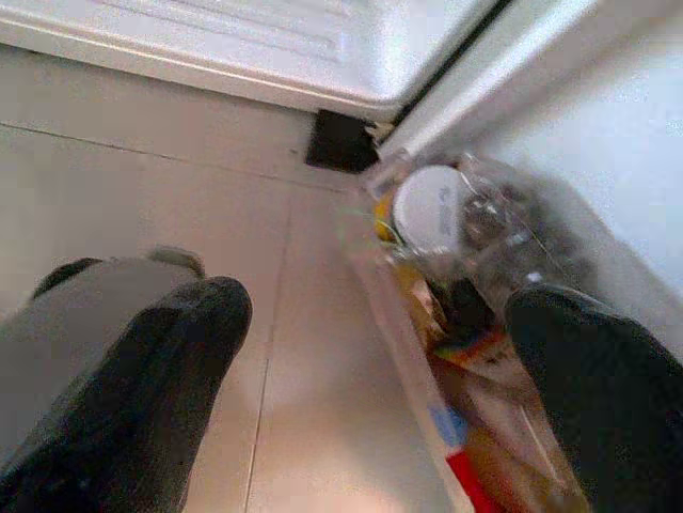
From the lens, pixel x=311, y=123 is about 54.3cm away.
From the lens, pixel x=224, y=329 is about 8.9cm away.
From the lens, pixel x=86, y=120 is about 49.2cm away.
From the lens, pixel x=406, y=185 is about 31.4cm away.
From the lens, pixel x=328, y=415 is about 52.6cm away.
